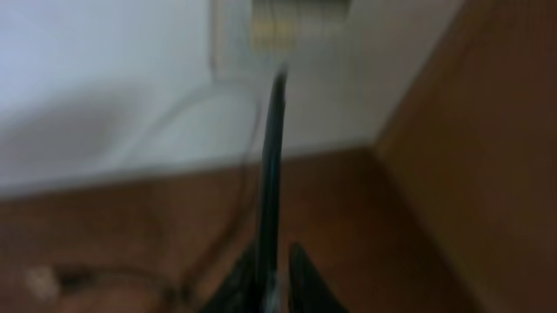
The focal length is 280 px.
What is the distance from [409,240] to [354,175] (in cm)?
11.4

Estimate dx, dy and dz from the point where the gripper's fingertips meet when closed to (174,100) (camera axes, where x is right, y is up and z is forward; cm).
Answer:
(-9.3, 8.5, 16.5)

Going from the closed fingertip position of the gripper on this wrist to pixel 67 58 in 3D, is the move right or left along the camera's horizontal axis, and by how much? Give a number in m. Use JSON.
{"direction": "left", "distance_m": 0.151}

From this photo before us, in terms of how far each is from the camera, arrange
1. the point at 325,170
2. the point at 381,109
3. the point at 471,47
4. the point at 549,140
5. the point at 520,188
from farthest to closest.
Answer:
the point at 325,170, the point at 381,109, the point at 471,47, the point at 520,188, the point at 549,140

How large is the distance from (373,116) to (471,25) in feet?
0.484

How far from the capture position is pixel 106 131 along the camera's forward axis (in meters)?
0.260

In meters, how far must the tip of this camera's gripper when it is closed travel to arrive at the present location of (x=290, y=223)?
0.258

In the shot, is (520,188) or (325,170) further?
(325,170)

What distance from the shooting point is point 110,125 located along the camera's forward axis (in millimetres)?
256

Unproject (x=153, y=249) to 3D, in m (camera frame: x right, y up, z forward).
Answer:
(-0.127, -0.098, 0.292)

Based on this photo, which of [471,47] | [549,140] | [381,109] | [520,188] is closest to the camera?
[549,140]

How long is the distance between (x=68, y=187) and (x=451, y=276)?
0.457m

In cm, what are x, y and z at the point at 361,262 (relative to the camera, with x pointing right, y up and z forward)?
(10.1, -12.6, 33.1)

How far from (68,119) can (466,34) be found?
413 mm

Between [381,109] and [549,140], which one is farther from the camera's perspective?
[381,109]

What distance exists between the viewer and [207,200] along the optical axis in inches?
13.56

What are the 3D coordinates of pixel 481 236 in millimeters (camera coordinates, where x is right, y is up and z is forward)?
(245, -96, 333)

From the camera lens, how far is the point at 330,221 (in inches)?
14.23

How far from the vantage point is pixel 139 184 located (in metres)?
0.337

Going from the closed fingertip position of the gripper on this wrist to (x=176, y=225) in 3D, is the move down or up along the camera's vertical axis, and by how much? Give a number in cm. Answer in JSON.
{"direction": "down", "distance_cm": 4.4}

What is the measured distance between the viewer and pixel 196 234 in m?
0.313

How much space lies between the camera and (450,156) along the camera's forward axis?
13.74 inches

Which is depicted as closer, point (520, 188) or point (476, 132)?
point (520, 188)

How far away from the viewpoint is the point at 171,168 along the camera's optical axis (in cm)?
32.7

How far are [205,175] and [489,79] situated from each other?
343 mm

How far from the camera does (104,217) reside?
0.303 metres

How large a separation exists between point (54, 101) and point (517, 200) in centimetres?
44.6
